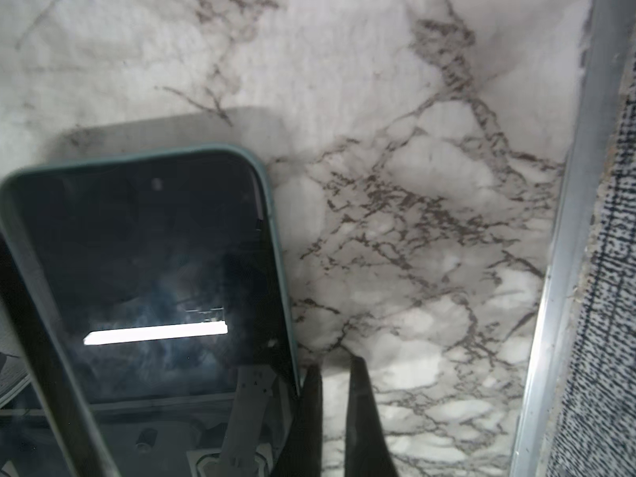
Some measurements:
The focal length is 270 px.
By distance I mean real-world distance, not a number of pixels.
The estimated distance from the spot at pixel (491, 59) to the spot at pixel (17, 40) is 5 inches.
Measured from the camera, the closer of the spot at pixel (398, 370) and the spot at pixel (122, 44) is the spot at pixel (122, 44).
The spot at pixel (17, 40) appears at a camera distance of 3 inches.
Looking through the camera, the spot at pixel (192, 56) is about 3 inches away.
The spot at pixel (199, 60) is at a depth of 3 inches.
